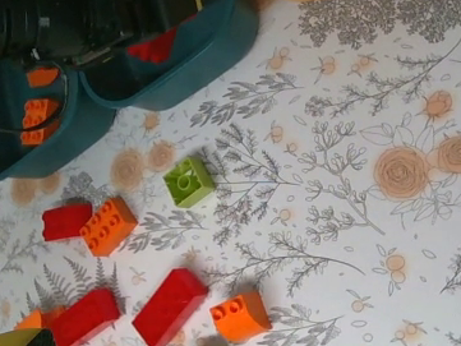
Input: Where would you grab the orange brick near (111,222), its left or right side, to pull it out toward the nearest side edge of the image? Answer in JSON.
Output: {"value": "left"}
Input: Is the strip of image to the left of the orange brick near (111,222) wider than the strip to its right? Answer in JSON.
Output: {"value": "no"}
